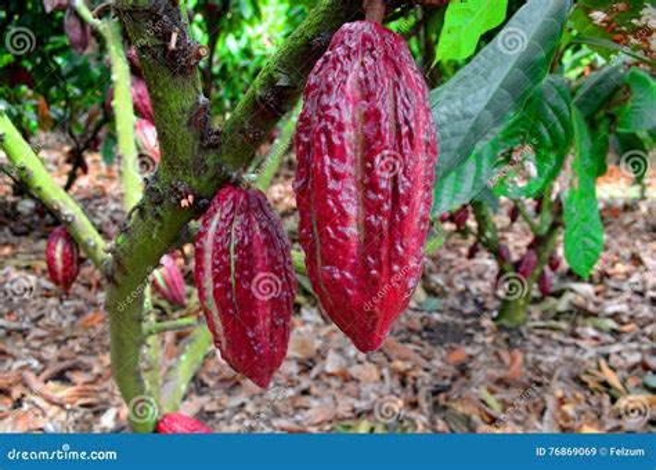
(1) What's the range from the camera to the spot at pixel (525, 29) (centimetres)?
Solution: 70.8 cm
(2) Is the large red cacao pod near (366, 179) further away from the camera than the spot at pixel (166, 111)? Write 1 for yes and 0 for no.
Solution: 0
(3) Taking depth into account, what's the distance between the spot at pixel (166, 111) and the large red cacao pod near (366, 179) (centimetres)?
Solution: 18.2 cm
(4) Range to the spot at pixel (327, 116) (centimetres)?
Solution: 60.8 cm
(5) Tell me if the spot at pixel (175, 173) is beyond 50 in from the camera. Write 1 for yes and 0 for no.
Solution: 0
